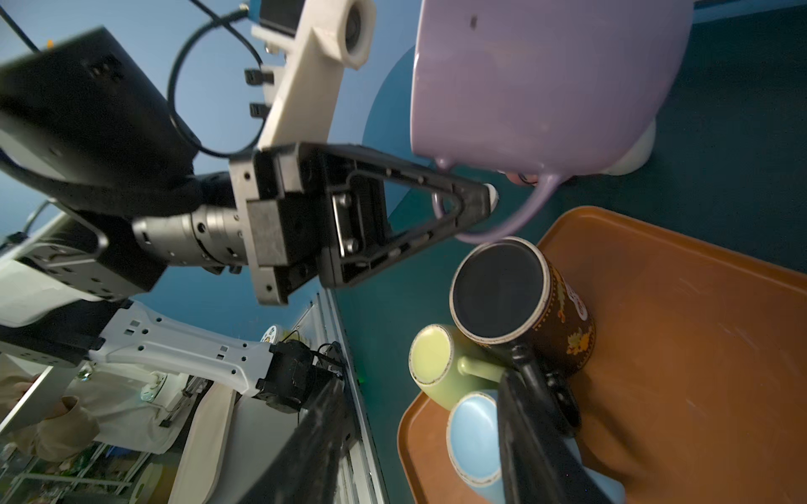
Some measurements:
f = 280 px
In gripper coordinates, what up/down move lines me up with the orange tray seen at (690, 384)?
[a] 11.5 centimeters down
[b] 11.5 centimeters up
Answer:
a
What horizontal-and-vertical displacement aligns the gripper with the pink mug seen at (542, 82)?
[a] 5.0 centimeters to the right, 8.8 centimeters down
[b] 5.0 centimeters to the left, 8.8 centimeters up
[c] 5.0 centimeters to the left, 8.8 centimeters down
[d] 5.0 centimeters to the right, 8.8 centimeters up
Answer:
d
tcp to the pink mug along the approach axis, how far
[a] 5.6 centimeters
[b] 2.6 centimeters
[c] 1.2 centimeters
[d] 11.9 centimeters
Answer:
a
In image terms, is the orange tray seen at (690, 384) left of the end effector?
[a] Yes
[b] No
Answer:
b
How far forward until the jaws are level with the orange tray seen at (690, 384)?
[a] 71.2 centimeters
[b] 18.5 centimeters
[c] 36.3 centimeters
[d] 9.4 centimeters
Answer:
d
